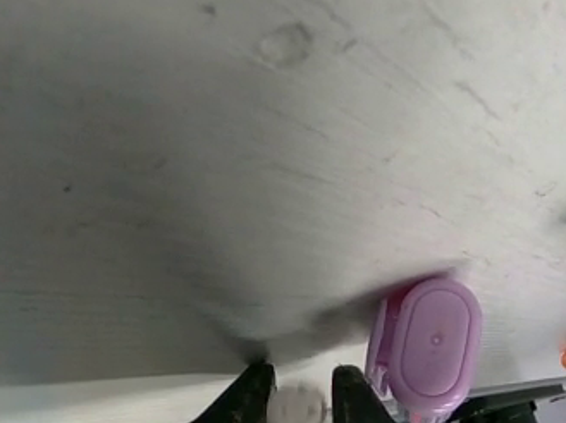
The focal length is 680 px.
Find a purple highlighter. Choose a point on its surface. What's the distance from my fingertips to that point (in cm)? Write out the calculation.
Where the fingertips would meet: pixel (301, 378), depth ≈ 14.9 cm
Purple highlighter: pixel (420, 356), depth ≈ 11.1 cm
Forward = object depth − fingertip depth = 11.1 − 14.9 = -3.8 cm
Right of the fingertips ≈ 2.1 cm
Down from the fingertips ≈ -0.8 cm
Distance = √(forward² + right² + down²) = √((-3.8)² + 2.1² + (-0.8)²) = 4.4 cm
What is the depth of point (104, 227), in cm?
6.4
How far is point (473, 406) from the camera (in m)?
0.52
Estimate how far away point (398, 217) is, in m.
0.08
